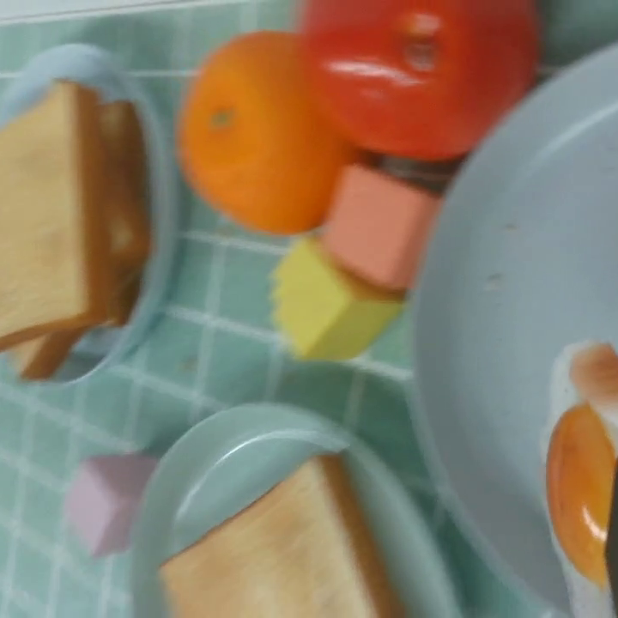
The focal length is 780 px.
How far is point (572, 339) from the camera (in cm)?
26.3
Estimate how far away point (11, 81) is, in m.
0.505
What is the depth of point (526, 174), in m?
0.270
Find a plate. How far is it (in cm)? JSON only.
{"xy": [252, 443], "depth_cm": 34.6}
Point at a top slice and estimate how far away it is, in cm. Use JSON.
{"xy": [31, 170], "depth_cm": 38.9}
